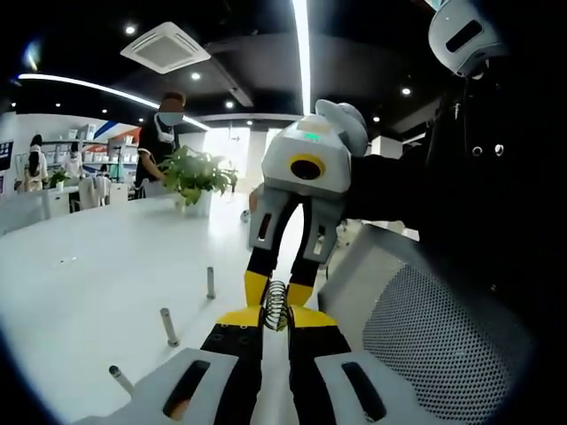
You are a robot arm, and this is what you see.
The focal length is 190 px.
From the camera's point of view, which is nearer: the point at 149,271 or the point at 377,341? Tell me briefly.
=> The point at 377,341 is the nearer one.
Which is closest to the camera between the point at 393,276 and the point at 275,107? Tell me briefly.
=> I'd say the point at 393,276.
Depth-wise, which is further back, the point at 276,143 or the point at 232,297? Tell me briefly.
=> The point at 232,297 is the farther one.
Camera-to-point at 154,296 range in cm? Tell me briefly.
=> Somewhere near 25 centimeters.
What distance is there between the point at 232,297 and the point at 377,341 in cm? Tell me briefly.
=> About 24 centimeters.
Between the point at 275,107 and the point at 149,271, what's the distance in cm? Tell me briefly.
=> That's roughly 486 centimeters.
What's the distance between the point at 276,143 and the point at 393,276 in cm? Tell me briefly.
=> The distance is about 22 centimeters.
